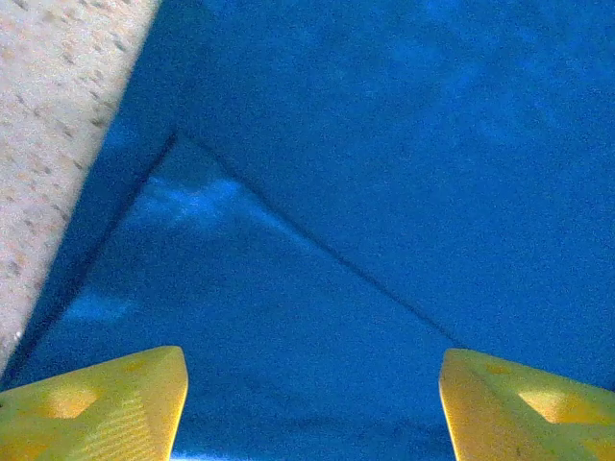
The estimated depth of pixel column 255, row 208 from the camera is 15.4 centimeters.
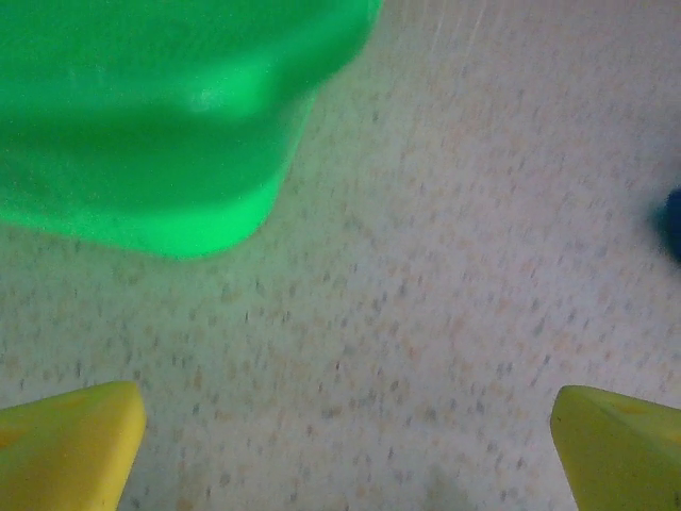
The estimated depth of pixel column 133, row 218 from the camera is 12.9 centimeters.
